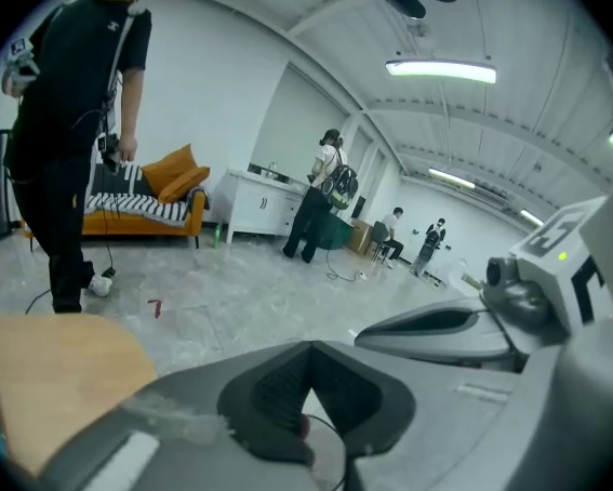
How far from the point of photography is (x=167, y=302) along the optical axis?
741 millimetres

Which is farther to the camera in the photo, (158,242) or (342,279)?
(342,279)

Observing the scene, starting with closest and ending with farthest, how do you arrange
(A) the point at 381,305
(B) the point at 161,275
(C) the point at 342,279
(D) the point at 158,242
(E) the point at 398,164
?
(B) the point at 161,275 < (D) the point at 158,242 < (A) the point at 381,305 < (C) the point at 342,279 < (E) the point at 398,164

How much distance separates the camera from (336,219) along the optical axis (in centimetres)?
247.7

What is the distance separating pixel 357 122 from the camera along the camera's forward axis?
2.706m

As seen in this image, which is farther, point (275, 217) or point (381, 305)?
point (275, 217)

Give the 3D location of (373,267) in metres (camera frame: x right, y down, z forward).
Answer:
(1.227, 0.395, 2.843)

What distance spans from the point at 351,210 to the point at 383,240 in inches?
42.64

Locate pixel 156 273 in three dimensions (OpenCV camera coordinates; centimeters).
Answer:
(-105.7, 17.2, 90.1)

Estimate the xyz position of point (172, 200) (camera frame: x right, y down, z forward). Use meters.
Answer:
(-1.148, -0.408, 1.169)

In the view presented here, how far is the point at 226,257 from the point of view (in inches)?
57.00

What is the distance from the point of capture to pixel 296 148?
2.403m

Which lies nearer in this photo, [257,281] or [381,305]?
[257,281]

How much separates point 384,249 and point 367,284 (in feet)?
5.675

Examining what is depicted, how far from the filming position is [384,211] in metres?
4.770

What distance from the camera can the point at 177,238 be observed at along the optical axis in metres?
1.443

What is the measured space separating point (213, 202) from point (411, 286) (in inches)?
133.21

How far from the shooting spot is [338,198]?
155.3 cm

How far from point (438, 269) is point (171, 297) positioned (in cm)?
559.1

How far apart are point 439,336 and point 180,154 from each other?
195.6cm

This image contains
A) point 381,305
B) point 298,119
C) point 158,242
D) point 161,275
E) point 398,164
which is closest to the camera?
point 161,275

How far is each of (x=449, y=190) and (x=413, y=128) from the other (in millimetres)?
2207

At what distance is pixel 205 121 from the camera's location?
140.3cm
